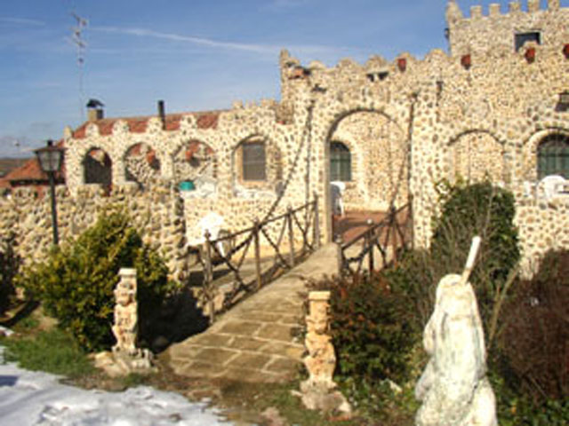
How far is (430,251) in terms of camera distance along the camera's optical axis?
837cm

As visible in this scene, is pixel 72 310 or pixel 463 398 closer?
pixel 463 398

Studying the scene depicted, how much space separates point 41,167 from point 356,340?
241 inches

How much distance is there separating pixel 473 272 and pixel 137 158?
17173 mm

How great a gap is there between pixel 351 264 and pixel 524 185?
3.47 metres

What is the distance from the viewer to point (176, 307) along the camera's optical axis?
886 cm

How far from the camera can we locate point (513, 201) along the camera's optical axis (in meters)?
9.64

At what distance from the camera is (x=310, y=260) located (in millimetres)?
11258

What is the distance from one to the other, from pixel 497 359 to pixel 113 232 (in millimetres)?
4999

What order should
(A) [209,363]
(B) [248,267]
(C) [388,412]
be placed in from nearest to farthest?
(C) [388,412]
(A) [209,363]
(B) [248,267]

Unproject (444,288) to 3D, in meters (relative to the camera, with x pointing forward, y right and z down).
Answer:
(3.16, 0.88, 0.42)

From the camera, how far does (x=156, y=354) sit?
712 centimetres

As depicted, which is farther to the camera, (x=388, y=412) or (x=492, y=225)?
(x=492, y=225)

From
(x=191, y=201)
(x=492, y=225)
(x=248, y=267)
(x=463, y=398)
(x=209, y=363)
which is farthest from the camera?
(x=191, y=201)

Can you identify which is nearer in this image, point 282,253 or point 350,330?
point 350,330

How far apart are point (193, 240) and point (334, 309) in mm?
8167

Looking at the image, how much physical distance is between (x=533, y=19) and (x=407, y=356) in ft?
66.0

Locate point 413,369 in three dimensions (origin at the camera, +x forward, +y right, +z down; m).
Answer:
(6.05, 1.37, 1.66)

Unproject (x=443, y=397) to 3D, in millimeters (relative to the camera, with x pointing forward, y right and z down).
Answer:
(3109, 860, 1000)

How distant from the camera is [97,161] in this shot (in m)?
20.7

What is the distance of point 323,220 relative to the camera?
12.7m

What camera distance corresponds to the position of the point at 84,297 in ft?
23.1

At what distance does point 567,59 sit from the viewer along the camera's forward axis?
17516mm
